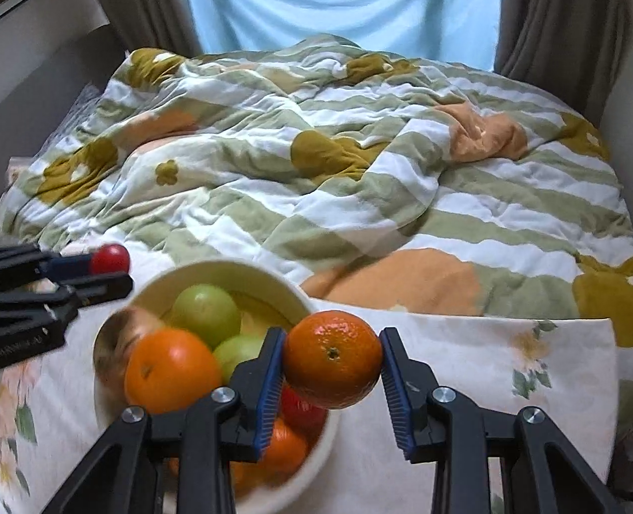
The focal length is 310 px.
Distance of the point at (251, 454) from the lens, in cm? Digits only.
6.2
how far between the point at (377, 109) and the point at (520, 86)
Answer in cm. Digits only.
53.8
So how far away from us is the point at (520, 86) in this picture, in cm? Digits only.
71.4
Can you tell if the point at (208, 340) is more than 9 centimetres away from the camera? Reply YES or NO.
YES
